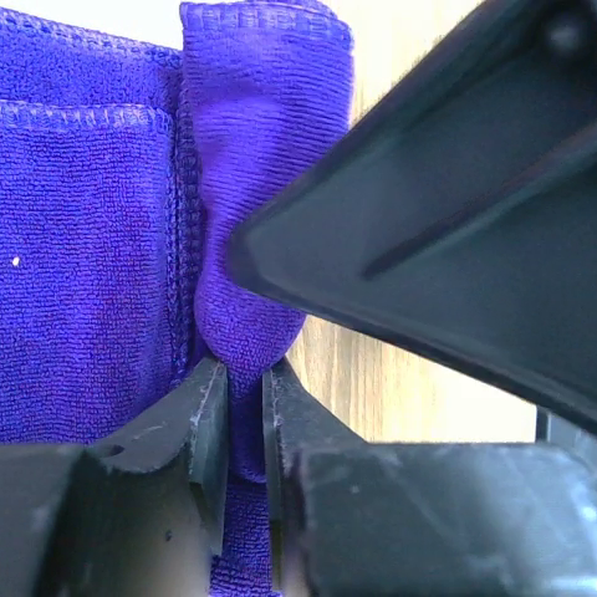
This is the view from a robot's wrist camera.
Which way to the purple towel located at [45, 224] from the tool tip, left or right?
left
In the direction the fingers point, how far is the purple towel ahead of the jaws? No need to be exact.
1 centimeter
